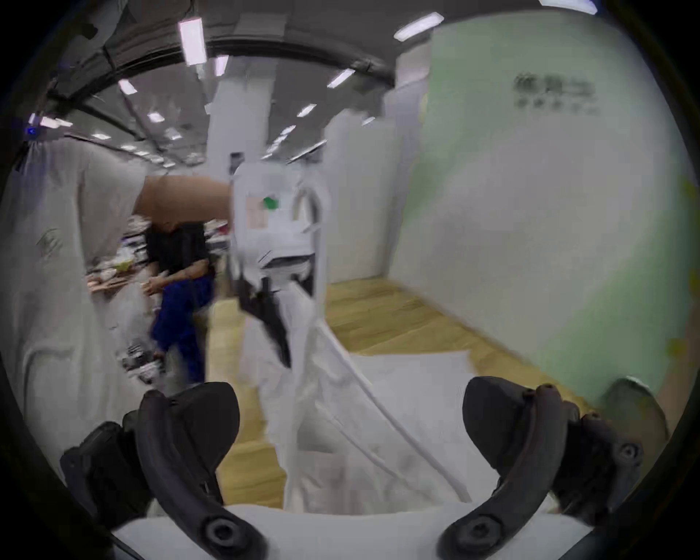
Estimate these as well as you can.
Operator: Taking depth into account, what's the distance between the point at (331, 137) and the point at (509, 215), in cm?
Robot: about 68.5 cm
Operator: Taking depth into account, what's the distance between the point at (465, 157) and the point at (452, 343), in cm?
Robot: about 60.9 cm
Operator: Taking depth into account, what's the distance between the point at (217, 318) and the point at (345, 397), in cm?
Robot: about 46.3 cm
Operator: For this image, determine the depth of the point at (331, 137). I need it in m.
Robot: about 0.681 m
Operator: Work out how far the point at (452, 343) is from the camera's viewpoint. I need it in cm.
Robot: about 53.4 cm
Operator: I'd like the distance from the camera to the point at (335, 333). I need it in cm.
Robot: about 55.8 cm
